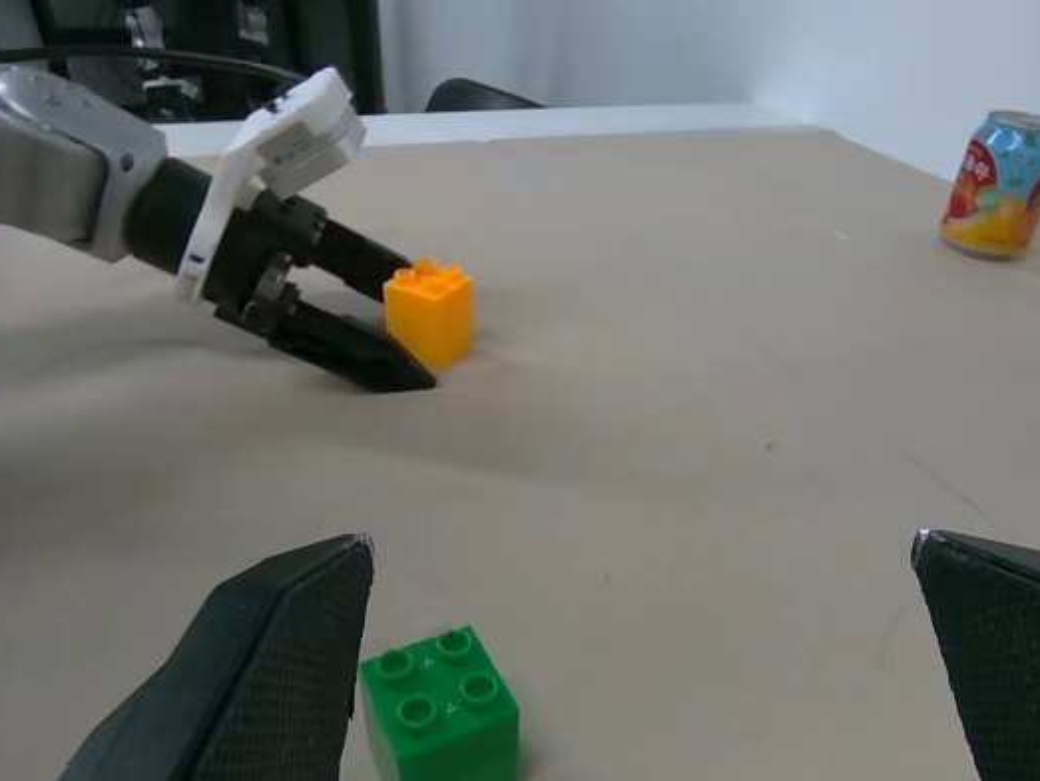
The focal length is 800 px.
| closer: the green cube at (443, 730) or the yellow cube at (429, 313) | green cube |
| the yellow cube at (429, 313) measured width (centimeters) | 4.2 |
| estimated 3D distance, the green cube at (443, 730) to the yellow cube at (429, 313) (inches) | 8.7 |
